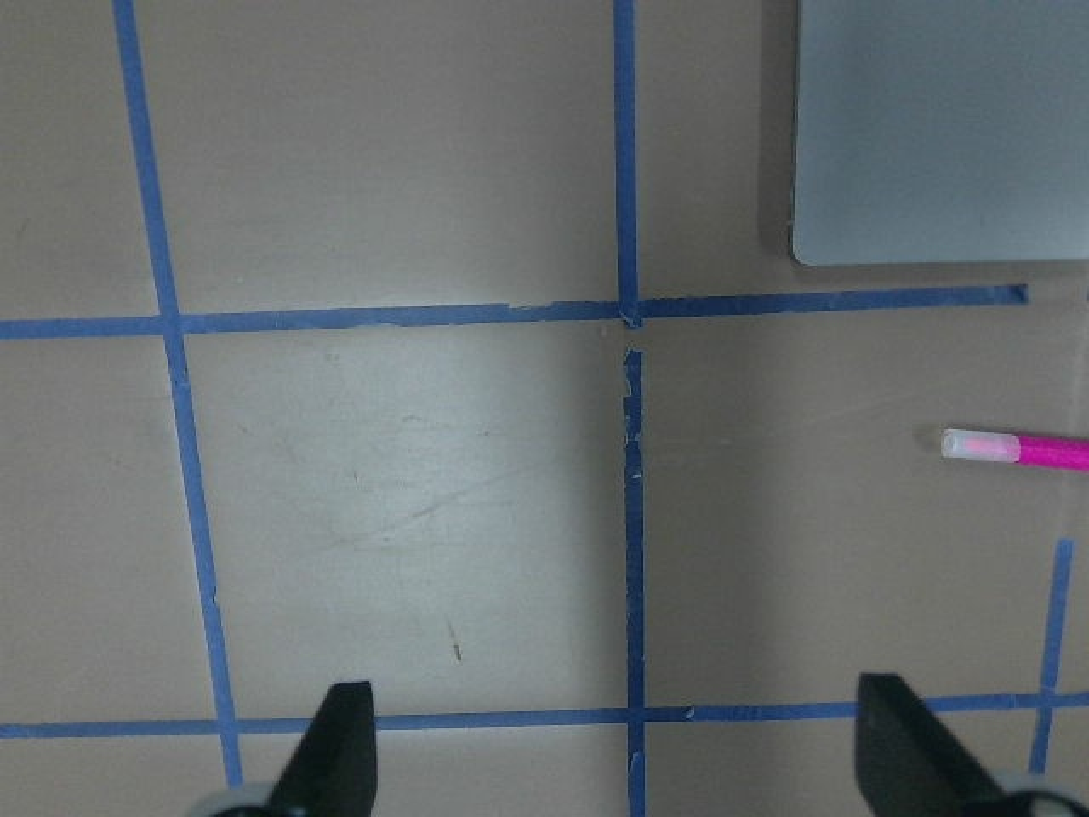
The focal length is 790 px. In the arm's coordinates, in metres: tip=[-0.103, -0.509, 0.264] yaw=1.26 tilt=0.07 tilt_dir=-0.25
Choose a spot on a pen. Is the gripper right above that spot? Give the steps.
Pen: at (1014, 450)
Going straight down, the gripper lands at: (572, 426)
Error right in the image ≈ 0.236 m
Error up in the image ≈ -0.018 m
Image right, in the arm's axes = (cos(yaw), sin(yaw)) = (cos(1.26), sin(1.26)) = (0.306, 0.952)
Image up, in the arm's axes = (-sin(yaw), cos(yaw)) = (-0.952, 0.306)
Move = error right × image right + error up × image up = 0.236 × (0.306, 0.952) + (-0.018) × (-0.952, 0.306) = (0.089, 0.219) m
Goal = tip + move = (-0.103, -0.509) + (0.089, 0.219) = (-0.014, -0.290) m
Length of the move = √(0.089² + 0.219²) = 0.236 m
Lined up (within 0.02 m)? 0.236 ≥ 0.02, so no
